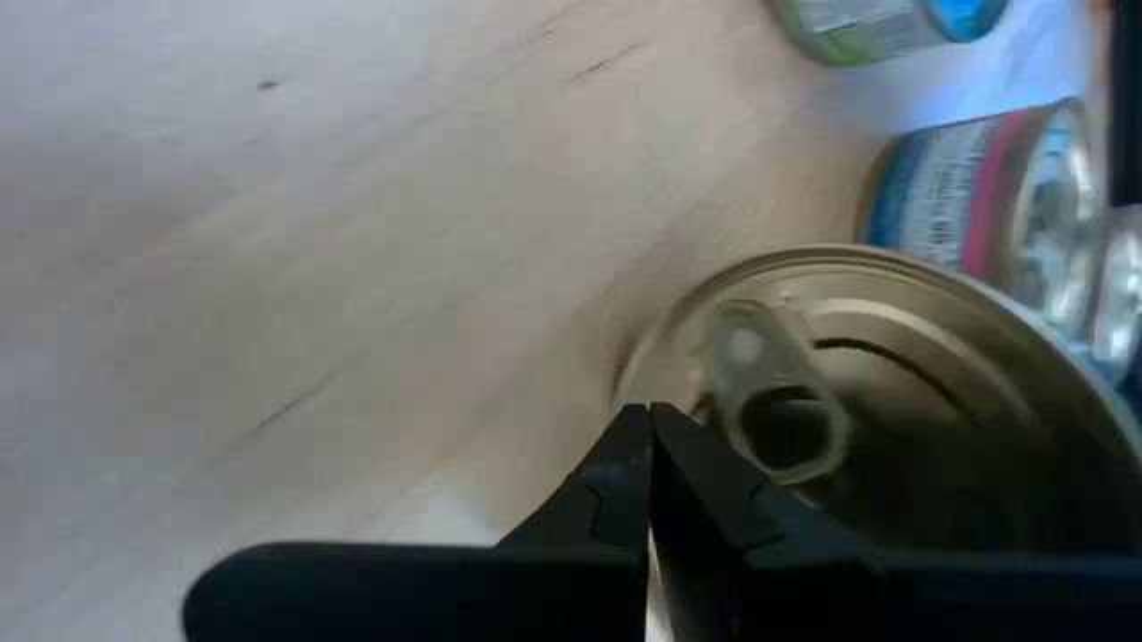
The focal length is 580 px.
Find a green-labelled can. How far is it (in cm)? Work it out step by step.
Location: (850, 32)
Edge pixels: (787, 32), (987, 32)
Span in the image = 987 - 787 = 200 px
Physical span: about 4.7 cm
Distance = focal length * physical span / span in the image = 580 * 4.7 / 200 = 13.6 cm
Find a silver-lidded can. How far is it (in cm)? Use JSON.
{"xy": [982, 204], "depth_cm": 15.4}
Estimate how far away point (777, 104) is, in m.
0.142
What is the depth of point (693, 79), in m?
0.121
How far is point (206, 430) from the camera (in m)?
0.072
